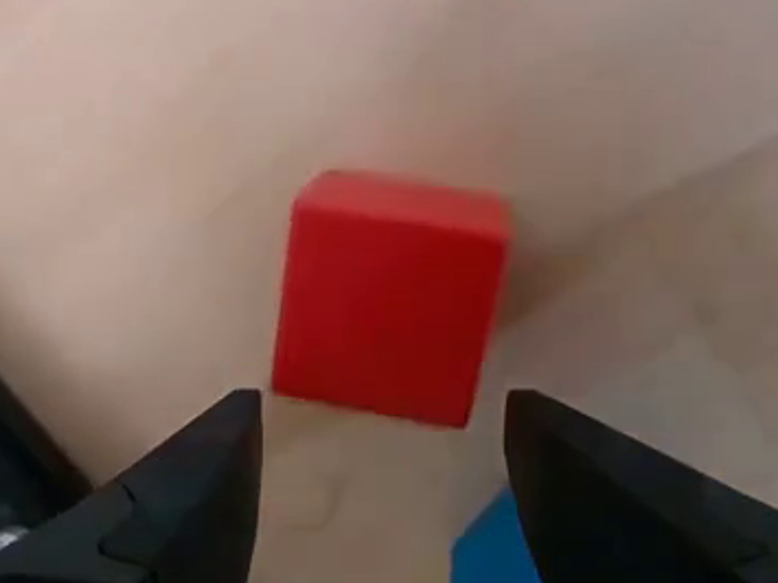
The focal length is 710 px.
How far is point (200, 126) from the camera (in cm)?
12.3
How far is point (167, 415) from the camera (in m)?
0.143
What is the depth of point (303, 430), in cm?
13.9
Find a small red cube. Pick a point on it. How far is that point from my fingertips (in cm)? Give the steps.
Where the fingertips would meet: pixel (378, 431), depth ≈ 11.0 cm
Small red cube: pixel (393, 296), depth ≈ 9.7 cm
Forward = object depth − fingertip depth = 9.7 − 11.0 = -1.3 cm
Right of the fingertips ≈ 0.1 cm
Down from the fingertips ≈ -2.0 cm
Straight-line distance = √(forward² + right² + down²) = √((-1.3)² + 0.1² + (-2.0)²) = 2.4 cm
